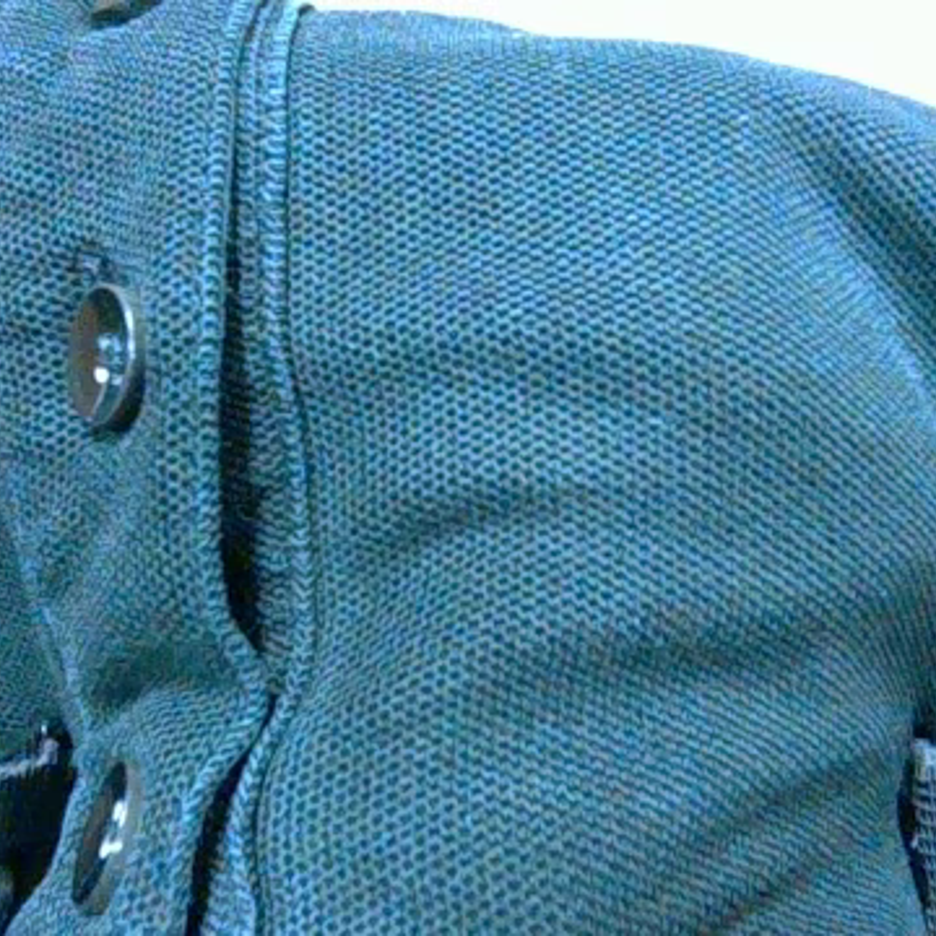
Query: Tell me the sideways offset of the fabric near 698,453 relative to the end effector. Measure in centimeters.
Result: From here, 1.8 cm right.
